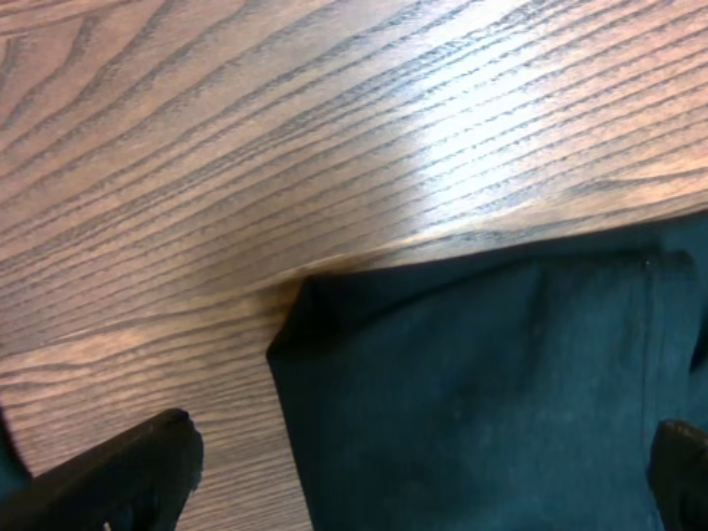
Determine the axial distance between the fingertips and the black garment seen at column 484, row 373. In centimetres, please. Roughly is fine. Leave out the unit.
9
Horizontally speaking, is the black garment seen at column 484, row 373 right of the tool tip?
yes
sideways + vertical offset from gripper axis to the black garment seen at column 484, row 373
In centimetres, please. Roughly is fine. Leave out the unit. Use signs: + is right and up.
[3, -6]
